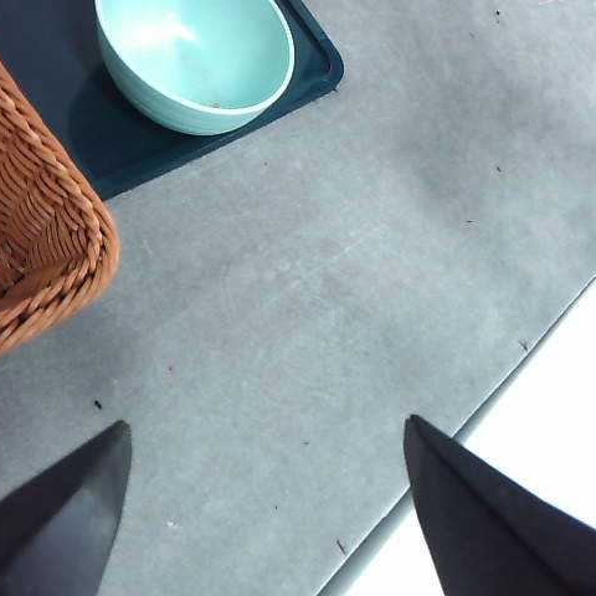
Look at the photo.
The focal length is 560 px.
Distance between end-effector fingertips and the bowl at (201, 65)? A rough figure will do. Don't use digits.
Thirteen inches.
